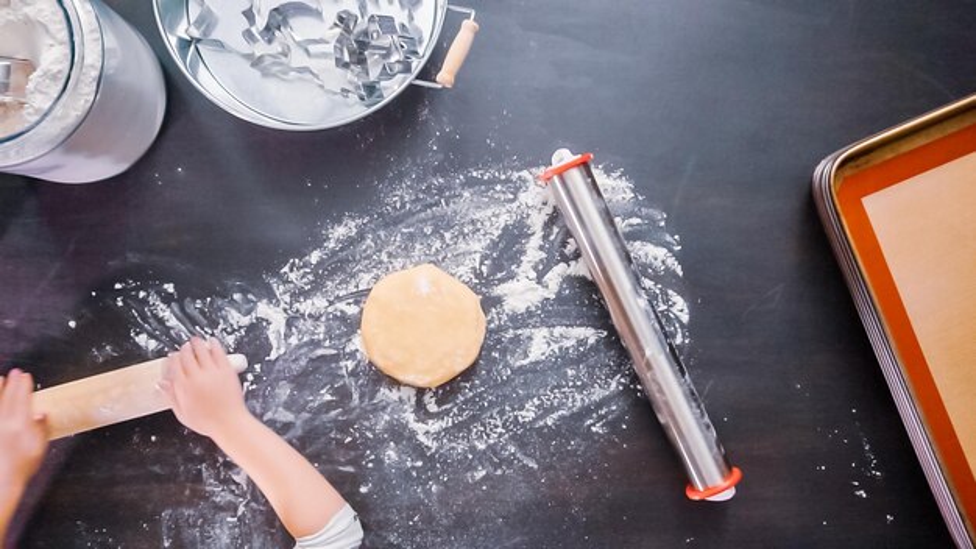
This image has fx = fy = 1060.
The depth of the wooden rolling pin at x=108, y=398 is 114.1 cm.
The metal rolling pin at x=640, y=329 lies at a distance from the raw cookie dough at x=423, y=326 of about 24.1 cm.
Measured from the camera, the raw cookie dough at x=423, y=326 is 119.1 cm away.
Relative to the camera, the metal rolling pin at x=640, y=329 sits at a depth of 116.9 cm.
The wooden rolling pin at x=108, y=398 lies at a distance from the spot at x=320, y=53 of about 43.5 cm.
